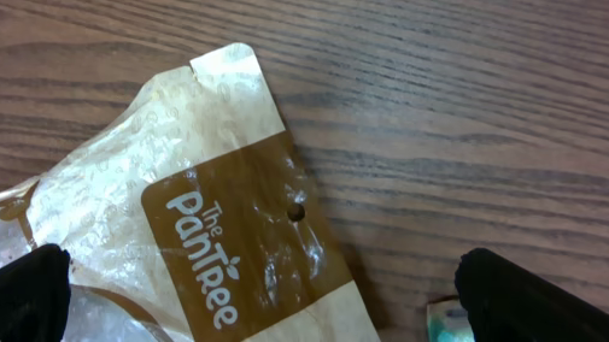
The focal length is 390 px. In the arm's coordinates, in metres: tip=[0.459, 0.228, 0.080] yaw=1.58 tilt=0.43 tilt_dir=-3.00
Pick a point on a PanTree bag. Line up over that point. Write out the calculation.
PanTree bag: at (218, 234)
Where the gripper would land: (286, 208)
Offset right in the picture ≈ -0.026 m
Offset up in the picture ≈ -0.009 m
Picture right, in the arm's axes = (cos(yaw), sin(yaw)) = (cos(1.58), sin(1.58)) = (-0.009, 1.000)
Picture up, in the arm's axes = (-sin(yaw), cos(yaw)) = (-1.000, -0.009)
Move = offset right × picture right + offset up × picture up = -0.026 × (-0.009, 1.000) + (-0.009) × (-1.000, -0.009) = (0.009, -0.026) m
Target = tip + move = (0.459, 0.228) + (0.009, -0.026) = (0.468, 0.202) m
Length of the move = √(0.009² + (-0.026)²) = 0.028 m
Lined up before moving (within 0.02 m)? 0.028 ≥ 0.02, so no
